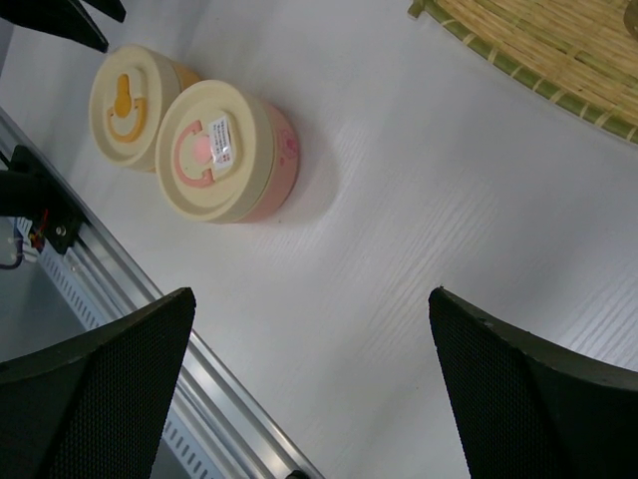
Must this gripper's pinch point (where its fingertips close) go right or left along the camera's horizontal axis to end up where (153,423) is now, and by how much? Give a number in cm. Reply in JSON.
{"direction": "left", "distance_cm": 4.4}

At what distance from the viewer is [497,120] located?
0.27m

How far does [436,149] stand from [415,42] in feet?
0.28

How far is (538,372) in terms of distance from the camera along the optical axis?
0.08 meters

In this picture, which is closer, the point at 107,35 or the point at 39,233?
the point at 107,35

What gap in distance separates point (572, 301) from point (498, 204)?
0.08 m

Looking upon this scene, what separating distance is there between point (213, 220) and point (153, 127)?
0.374 ft

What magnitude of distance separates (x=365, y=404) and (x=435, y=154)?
206 millimetres

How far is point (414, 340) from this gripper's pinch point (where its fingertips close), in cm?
17.6

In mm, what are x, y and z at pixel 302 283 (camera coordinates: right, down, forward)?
(-15, 36, 348)

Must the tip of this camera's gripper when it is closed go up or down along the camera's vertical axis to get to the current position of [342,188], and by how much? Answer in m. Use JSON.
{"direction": "up", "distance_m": 0.066}

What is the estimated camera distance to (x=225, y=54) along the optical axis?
391mm

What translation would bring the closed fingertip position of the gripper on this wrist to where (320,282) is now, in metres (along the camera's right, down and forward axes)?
(0.005, 0.014, 0.189)

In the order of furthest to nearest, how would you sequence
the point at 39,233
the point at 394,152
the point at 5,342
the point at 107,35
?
the point at 5,342 → the point at 39,233 → the point at 107,35 → the point at 394,152

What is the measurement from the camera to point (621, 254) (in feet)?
0.77

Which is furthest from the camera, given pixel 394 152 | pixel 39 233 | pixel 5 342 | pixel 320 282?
pixel 5 342

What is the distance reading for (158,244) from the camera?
444mm

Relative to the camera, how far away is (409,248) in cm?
29.9

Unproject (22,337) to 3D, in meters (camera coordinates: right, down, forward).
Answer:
(-0.461, 0.147, 0.600)

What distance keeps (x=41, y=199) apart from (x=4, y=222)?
15.5cm

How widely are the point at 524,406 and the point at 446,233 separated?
213mm

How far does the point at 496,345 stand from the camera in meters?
0.10

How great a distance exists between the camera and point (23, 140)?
0.60 metres

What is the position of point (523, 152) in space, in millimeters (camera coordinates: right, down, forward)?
(137, -61, 260)

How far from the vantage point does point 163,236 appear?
17.23 inches

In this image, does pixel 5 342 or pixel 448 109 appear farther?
pixel 5 342

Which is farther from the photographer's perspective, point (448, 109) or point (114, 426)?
point (448, 109)
